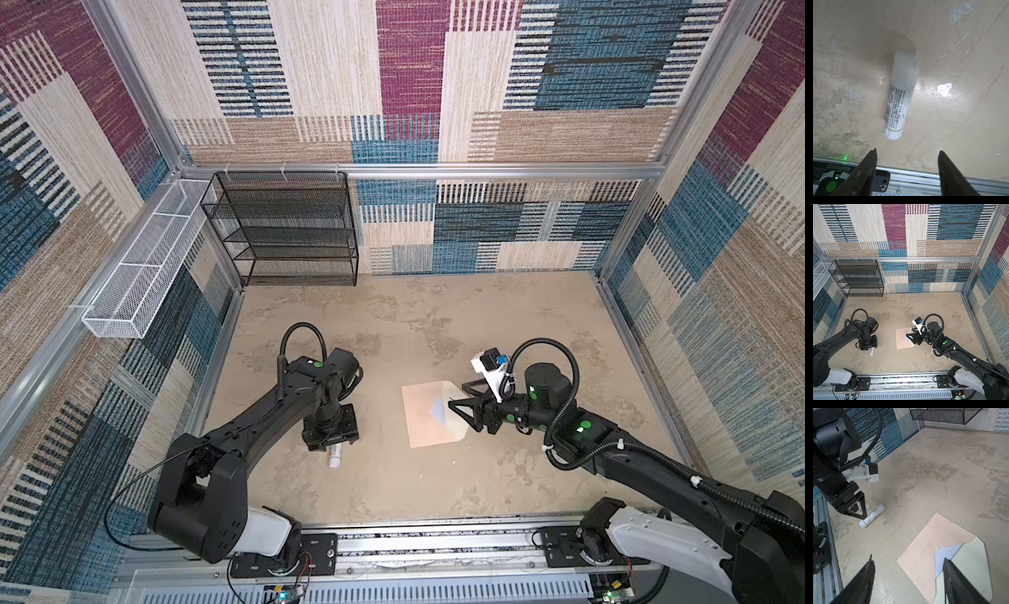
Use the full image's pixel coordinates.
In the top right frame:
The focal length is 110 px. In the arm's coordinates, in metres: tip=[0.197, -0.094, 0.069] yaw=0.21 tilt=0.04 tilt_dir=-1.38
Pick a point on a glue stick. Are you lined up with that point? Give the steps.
Glue stick: pixel (901, 94)
Going straight down, the gripper lands at: (905, 124)
Error right in the picture ≈ -0.004 m
Error up in the picture ≈ 0.039 m
Picture right, in the arm's axes = (cos(yaw), sin(yaw)) = (cos(0.21), sin(0.21)) = (0.978, 0.208)
Picture up, in the arm's axes = (-sin(yaw), cos(yaw)) = (-0.208, 0.978)
Move = error right × picture right + error up × picture up = -0.004 × (0.978, 0.208) + 0.039 × (-0.208, 0.978) = (-0.012, 0.037) m
Goal = tip + move = (0.197, -0.094) + (-0.012, 0.037) = (0.185, -0.057) m
Length of the move = √((-0.012)² + 0.037²) = 0.039 m
Lined up (within 0.02 m)? 0.039 ≥ 0.02, so no
